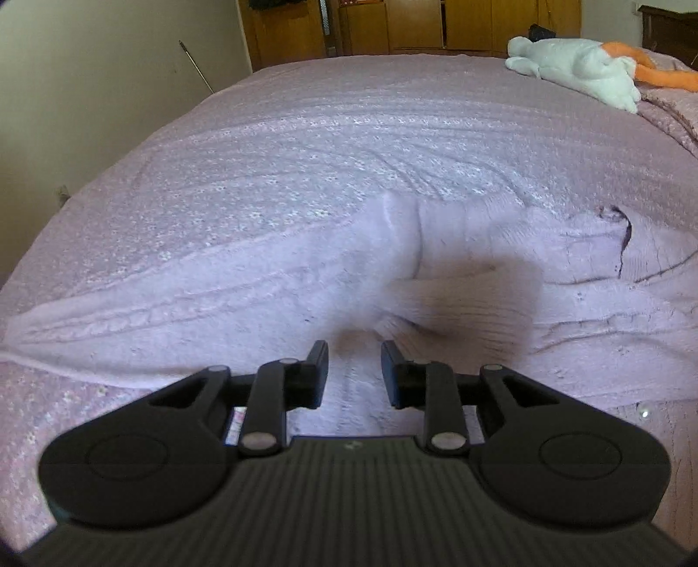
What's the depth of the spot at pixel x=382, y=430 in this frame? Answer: 5.7 inches
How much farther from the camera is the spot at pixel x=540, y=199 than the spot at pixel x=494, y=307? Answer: 3.6 inches
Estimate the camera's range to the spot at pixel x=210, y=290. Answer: 8.9 inches
